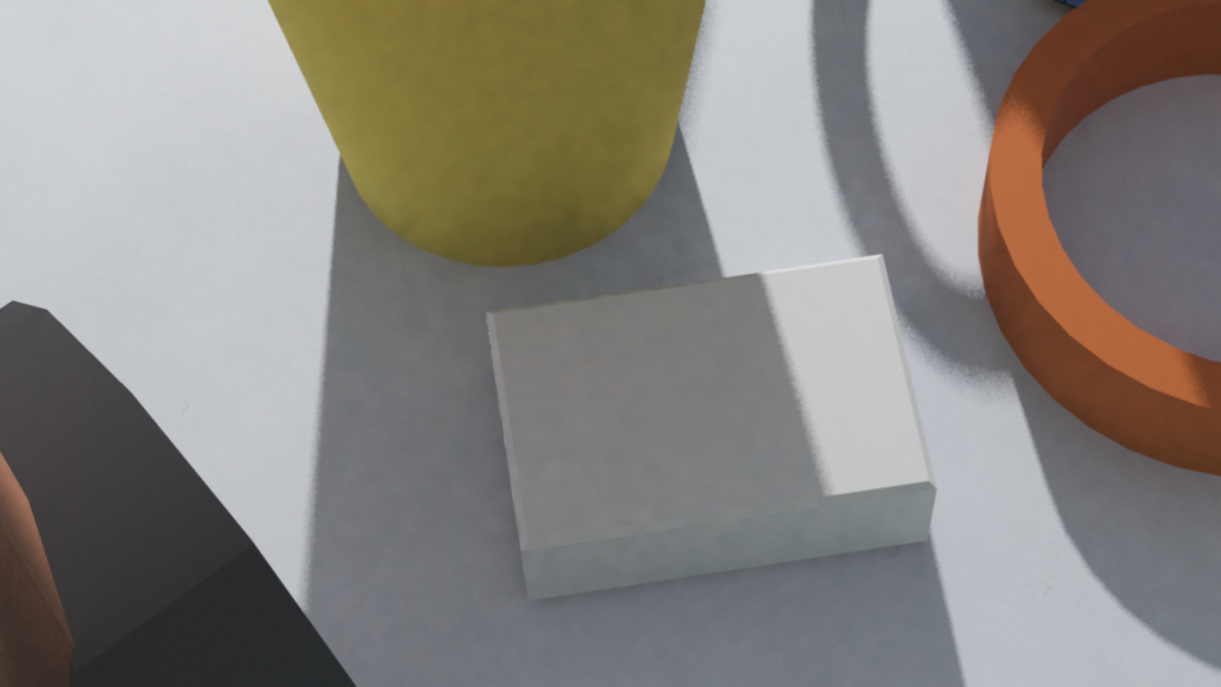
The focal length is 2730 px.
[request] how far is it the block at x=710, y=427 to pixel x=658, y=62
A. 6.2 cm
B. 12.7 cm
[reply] A
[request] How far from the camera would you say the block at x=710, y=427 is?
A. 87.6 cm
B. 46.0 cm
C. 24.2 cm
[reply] B
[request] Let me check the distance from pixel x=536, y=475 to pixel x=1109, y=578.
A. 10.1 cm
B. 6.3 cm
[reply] A
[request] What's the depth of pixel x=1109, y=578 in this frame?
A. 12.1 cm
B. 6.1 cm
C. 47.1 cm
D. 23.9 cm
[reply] C
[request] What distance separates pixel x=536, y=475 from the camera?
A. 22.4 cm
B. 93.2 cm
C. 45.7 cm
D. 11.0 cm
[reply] C
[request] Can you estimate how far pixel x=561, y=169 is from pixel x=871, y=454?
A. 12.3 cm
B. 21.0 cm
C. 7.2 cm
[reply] C
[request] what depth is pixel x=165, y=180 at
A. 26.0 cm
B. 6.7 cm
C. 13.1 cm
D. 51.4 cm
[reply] D
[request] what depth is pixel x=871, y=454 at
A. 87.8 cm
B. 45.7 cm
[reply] B
